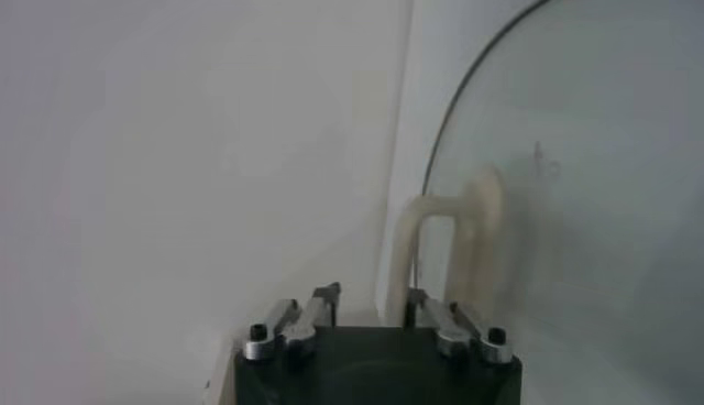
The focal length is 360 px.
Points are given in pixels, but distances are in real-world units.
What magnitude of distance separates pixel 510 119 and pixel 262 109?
0.290 meters

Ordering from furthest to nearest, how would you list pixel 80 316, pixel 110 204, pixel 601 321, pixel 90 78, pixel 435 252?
pixel 80 316, pixel 110 204, pixel 90 78, pixel 435 252, pixel 601 321

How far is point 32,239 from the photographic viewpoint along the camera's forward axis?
422 mm

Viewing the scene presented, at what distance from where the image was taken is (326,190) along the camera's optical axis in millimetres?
452

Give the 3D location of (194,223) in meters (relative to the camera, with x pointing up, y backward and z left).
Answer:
(-0.024, -0.443, 0.196)

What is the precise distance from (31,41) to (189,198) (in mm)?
213

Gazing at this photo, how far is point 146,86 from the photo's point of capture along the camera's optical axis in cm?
38.6

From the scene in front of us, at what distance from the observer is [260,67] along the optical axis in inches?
15.55

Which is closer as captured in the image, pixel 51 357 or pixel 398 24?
pixel 398 24

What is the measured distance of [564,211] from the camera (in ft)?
0.522

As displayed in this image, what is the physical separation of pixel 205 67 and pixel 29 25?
0.166m

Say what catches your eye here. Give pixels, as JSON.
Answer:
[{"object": "glass", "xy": [583, 165]}]

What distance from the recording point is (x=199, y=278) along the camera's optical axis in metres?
0.468

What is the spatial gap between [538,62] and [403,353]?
153 millimetres

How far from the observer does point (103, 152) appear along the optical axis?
0.402 meters

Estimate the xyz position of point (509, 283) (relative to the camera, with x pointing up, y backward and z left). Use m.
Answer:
(-0.050, -0.228, -0.099)

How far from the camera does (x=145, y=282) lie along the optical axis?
1.507 feet

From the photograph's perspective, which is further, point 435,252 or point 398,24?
point 398,24
